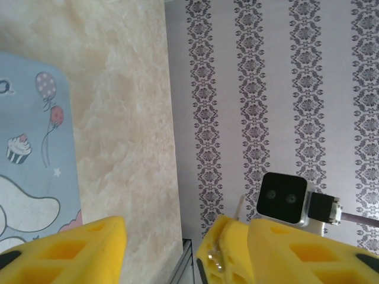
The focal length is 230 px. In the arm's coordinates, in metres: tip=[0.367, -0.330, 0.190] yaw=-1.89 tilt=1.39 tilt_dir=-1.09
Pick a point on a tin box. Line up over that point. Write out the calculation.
Tin box: pixel (29, 166)
Where the gripper would land: (4, 225)
Offset right in the picture ≈ 0.005 m
Offset up in the picture ≈ 0.031 m
Picture right, in the arm's axes = (cos(yaw), sin(yaw)) = (cos(-1.89), sin(-1.89)) = (-0.314, -0.949)
Picture up, in the arm's axes = (-sin(yaw), cos(yaw)) = (0.949, -0.314)
Move = offset right × picture right + offset up × picture up = 0.005 × (-0.314, -0.949) + 0.031 × (0.949, -0.314) = (0.028, -0.014) m
Target = tip + move = (0.367, -0.330) + (0.028, -0.014) = (0.395, -0.344) m
Distance to move = √(0.028² + (-0.014)²) = 0.031 m
Lined up before the move (within 0.02 m)? 0.031 ≥ 0.02, so no
